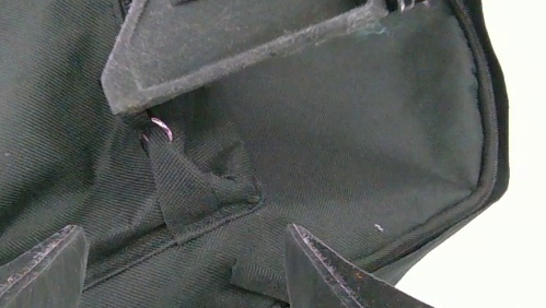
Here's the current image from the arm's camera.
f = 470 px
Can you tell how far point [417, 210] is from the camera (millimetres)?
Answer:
Its depth is about 242 millimetres.
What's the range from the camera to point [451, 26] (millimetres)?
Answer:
Point [451, 26] sits about 296 millimetres away.
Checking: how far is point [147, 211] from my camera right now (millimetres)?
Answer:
The depth is 184 millimetres.
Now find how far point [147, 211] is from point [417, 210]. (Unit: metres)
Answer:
About 0.133 metres, straight-line.
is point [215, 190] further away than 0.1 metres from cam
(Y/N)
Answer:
Y
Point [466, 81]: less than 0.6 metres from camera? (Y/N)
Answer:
Y
